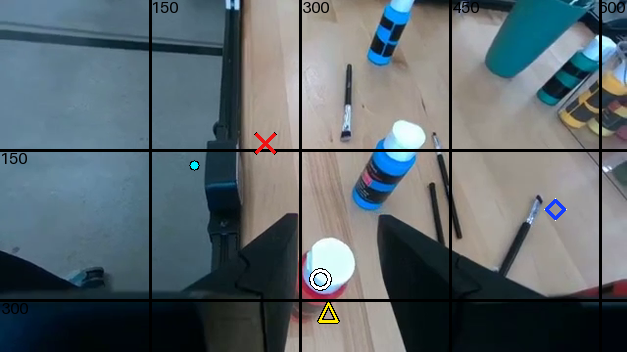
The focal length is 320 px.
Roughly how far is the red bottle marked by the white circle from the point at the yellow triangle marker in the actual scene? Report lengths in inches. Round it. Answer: Approximately 4 inches.
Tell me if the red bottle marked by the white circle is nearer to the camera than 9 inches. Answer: Yes.
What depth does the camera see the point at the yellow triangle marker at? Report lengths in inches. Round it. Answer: Approximately 10 inches.
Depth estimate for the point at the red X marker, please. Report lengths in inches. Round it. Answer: Approximately 13 inches.
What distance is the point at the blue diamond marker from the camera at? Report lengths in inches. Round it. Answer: Approximately 14 inches.
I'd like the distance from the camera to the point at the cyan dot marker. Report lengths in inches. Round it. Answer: Approximately 48 inches.
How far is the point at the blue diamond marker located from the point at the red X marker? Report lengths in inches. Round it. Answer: Approximately 13 inches.
